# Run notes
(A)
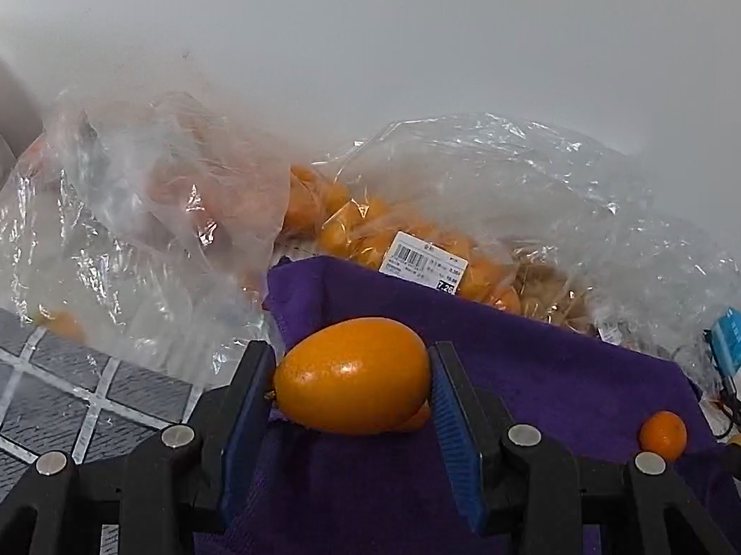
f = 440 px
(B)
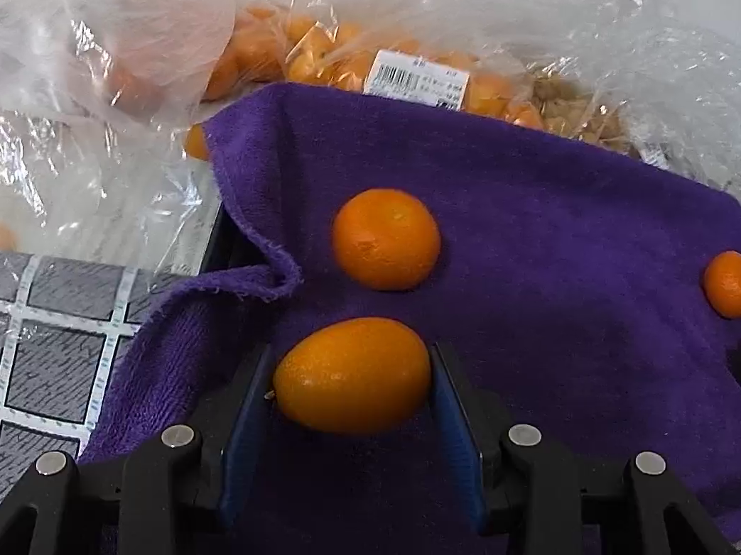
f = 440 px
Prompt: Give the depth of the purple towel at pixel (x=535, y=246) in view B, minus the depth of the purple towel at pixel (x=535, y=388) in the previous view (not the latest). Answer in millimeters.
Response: -71 mm.

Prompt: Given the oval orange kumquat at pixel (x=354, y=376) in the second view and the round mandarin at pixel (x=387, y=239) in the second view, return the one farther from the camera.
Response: The round mandarin.

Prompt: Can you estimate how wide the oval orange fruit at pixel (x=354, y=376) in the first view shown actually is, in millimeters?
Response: About 40 mm.

